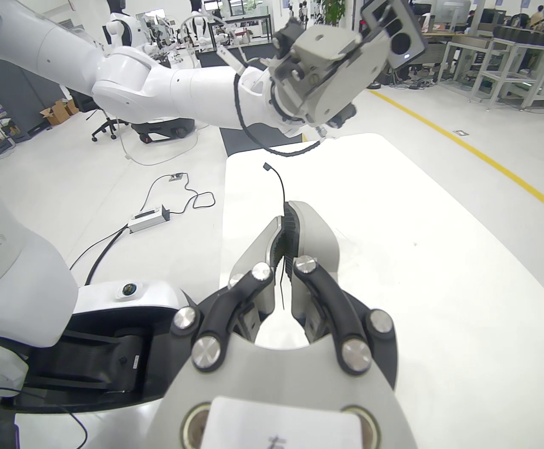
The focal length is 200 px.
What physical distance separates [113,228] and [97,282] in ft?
1.576

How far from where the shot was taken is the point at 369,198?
0.527m

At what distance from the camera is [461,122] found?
2.290 m

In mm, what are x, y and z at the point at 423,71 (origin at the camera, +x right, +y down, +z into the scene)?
(2712, -2533, 3483)

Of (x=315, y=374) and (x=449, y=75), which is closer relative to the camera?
(x=315, y=374)

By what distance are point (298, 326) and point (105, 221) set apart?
1853 mm

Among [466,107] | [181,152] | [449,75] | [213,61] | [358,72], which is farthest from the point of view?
[449,75]

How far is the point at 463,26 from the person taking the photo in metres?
2.956

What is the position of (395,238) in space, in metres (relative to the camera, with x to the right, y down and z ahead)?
(0.265, 0.057, 0.432)

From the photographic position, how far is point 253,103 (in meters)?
0.262

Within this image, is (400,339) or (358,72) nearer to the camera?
(358,72)

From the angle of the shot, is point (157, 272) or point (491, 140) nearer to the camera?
point (157, 272)

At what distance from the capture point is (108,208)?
1.681 meters

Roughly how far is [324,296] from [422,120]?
3187mm

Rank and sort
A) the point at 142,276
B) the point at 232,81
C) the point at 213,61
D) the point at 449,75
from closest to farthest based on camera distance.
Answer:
the point at 232,81 < the point at 142,276 < the point at 213,61 < the point at 449,75

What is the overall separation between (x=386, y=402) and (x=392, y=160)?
0.718 m

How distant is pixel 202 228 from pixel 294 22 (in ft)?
4.582

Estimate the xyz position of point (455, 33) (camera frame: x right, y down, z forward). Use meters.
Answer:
(2.896, -2.825, 2.882)

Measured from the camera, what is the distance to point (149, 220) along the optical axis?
4.772 feet

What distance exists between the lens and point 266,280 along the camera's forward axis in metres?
0.080

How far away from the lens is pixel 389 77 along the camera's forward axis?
3.489 meters

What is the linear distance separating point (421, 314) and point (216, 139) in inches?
102.26

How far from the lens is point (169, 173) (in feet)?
6.602
